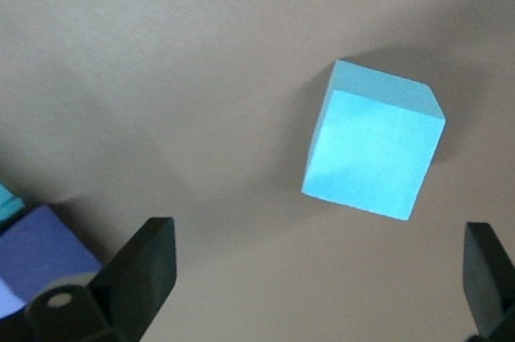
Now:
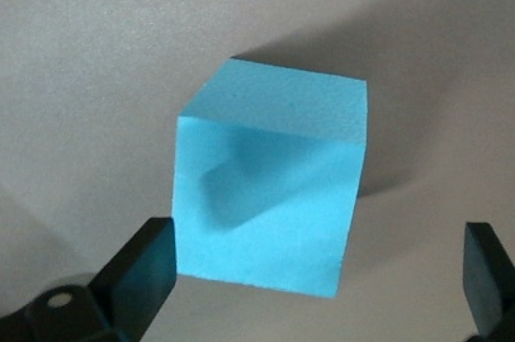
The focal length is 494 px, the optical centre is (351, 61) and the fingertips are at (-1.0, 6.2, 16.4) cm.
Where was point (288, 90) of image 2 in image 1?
[386, 84]
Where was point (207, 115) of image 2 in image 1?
[348, 92]
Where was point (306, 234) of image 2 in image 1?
[397, 175]
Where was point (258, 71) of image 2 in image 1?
[361, 70]
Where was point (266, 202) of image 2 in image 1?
[375, 150]
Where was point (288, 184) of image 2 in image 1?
[392, 140]
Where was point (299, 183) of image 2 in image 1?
[399, 140]
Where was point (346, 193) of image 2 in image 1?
[428, 149]
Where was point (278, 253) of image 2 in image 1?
[376, 185]
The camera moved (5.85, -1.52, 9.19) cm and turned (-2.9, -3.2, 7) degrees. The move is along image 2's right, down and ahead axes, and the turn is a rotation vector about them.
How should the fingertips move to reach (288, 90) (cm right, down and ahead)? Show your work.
Same point in image 1: (386, 84)
Lens distortion: small
Without the rotation = (386, 84) rotated by (2.9, 3.2, -7) degrees = (415, 53)
Disparity in x = 415 - 288 = 127 px
Pixels from centre = 415 - 351 = 64 px
Depth = (focal length × move right - pixels from centre × move ahead) / disparity = (494 × 5.85 - 64 × 9.19) / 127 = (2889.9 - 588.16) / 127 = 2301.74 / 127 = 18.1 cm
Right of the camera = (x - centre x) × depth / focal length = (288 - 351) × 18.1 / 494 = -2.3 cm
Down from the camera = (y - centre y) × depth / focal length = (90 - 61) × 18.1 / 494 = 1.1 cm
From the fingertips = (right, down, depth) - fingertips = (-2.3, 1.1, 18.1) - (-1.0, 6.2, 16.4) = (-1.3, -5.1, 1.7) cm
Between the fingers? no
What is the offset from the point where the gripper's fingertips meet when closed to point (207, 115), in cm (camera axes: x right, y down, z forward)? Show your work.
Same point in image 1: (348, 92)
Lens distortion: small
Without the rotation = (348, 92) rotated by (2.9, 3.2, -7) degrees = (378, 65)
Disparity in x = 378 - 207 = 171 px
Pixels from centre = 378 - 351 = 27 px
Depth = (focal length × move right - pixels from centre × move ahead) / disparity = (494 × 5.85 - 27 × 9.19) / 171 = (2889.9 - 248.13) / 171 = 2641.77 / 171 = 15.4 cm
Right of the camera = (x - centre x) × depth / focal length = (207 - 351) × 15.4 / 494 = -4.5 cm
Down from the camera = (y - centre y) × depth / focal length = (115 - 61) × 15.4 / 494 = 1.7 cm
From the fingertips = (right, down, depth) - fingertips = (-4.5, 1.7, 15.4) - (-1.0, 6.2, 16.4) = (-3.5, -4.5, -1.0) cm
Between the fingers? no
